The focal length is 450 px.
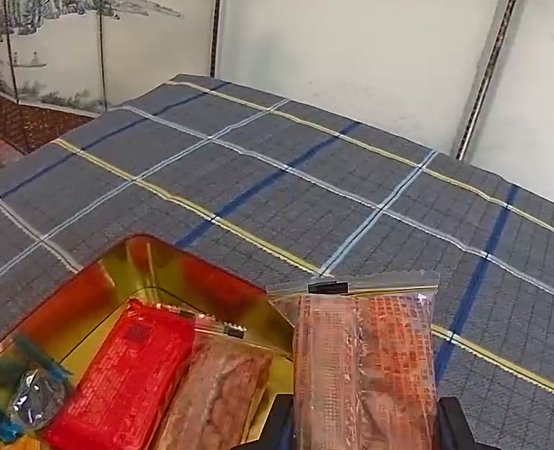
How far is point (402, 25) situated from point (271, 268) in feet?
1.554

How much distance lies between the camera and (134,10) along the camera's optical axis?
0.949m

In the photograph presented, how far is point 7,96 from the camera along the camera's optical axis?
4.787ft

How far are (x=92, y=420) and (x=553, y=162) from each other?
2.119 ft

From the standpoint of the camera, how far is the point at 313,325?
0.122 metres

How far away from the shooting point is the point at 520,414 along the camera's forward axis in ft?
0.761

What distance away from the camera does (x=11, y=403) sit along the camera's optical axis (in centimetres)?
20.9

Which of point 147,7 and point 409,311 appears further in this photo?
point 147,7

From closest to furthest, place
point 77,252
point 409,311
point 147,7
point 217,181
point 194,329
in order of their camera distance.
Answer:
1. point 409,311
2. point 194,329
3. point 77,252
4. point 217,181
5. point 147,7

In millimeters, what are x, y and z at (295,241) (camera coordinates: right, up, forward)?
(15, -13, 355)

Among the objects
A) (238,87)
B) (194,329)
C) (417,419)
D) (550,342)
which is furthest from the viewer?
(238,87)

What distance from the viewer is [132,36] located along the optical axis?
995mm

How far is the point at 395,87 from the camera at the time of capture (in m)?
0.662

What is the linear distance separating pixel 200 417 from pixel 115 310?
0.112 m

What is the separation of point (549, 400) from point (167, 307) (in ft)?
0.854

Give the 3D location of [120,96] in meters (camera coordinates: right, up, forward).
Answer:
(-0.437, 0.359, 1.146)

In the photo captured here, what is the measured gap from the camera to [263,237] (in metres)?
0.357

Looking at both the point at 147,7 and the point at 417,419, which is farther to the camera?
the point at 147,7

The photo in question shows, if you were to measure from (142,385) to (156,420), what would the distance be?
0.021 meters

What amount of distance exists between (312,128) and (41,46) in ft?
3.830

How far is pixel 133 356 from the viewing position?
24.1cm

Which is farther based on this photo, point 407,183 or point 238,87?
point 238,87

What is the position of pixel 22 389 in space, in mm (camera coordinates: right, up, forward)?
(-142, -80, 202)
